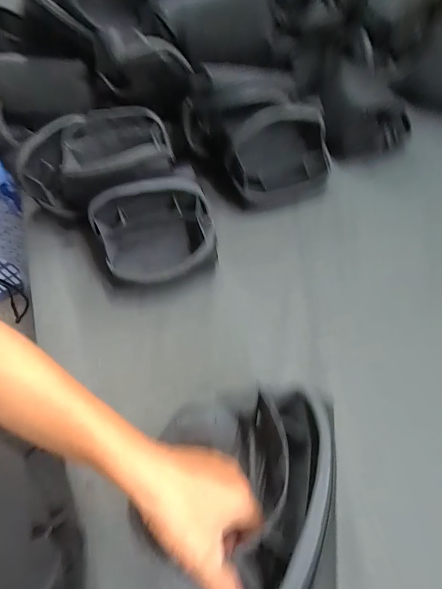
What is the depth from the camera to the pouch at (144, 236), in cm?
46.1
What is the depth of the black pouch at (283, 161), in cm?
51.2
